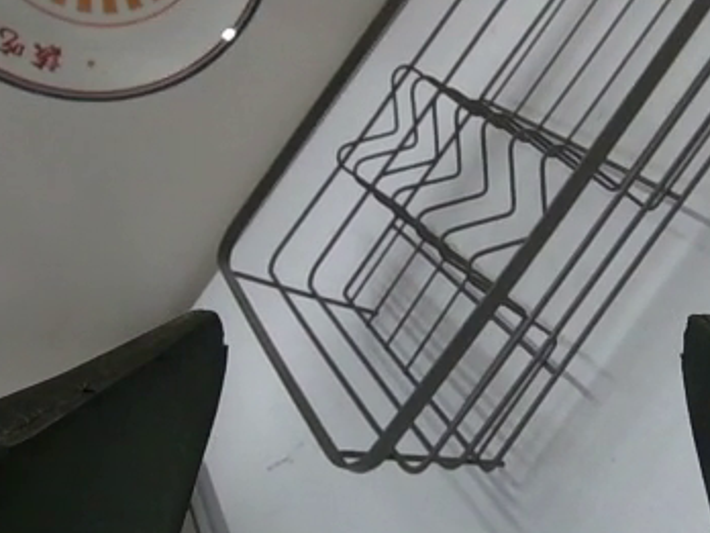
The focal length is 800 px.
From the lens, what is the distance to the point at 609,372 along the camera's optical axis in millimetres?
407

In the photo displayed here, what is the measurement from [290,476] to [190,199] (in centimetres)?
31.5

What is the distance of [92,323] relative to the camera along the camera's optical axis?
31.81 inches

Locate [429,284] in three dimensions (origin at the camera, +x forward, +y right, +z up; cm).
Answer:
(54.4, 5.1, -1.2)

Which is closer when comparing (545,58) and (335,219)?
(545,58)

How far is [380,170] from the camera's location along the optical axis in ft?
2.18

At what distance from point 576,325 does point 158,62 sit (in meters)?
0.28

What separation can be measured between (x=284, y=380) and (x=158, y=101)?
386 mm

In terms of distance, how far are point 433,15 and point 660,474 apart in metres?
0.48

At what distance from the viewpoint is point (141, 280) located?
807 millimetres

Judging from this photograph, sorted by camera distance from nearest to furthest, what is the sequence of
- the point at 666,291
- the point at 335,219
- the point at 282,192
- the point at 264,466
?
1. the point at 666,291
2. the point at 264,466
3. the point at 335,219
4. the point at 282,192

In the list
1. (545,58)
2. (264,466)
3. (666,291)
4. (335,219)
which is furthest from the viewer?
(335,219)

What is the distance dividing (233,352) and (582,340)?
1.242 feet

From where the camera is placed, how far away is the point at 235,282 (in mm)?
539

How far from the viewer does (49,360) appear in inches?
31.84

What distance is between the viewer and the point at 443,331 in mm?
517

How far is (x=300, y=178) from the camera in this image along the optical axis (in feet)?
2.52

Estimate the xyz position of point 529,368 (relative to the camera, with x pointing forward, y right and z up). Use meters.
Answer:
(0.404, 0.089, -0.052)

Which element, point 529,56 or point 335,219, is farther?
point 335,219

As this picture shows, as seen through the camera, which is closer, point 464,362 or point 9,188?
point 464,362

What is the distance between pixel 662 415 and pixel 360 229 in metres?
0.33

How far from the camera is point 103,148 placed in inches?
29.08

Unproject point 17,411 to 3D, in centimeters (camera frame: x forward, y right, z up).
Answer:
(10.2, -3.9, -1.7)
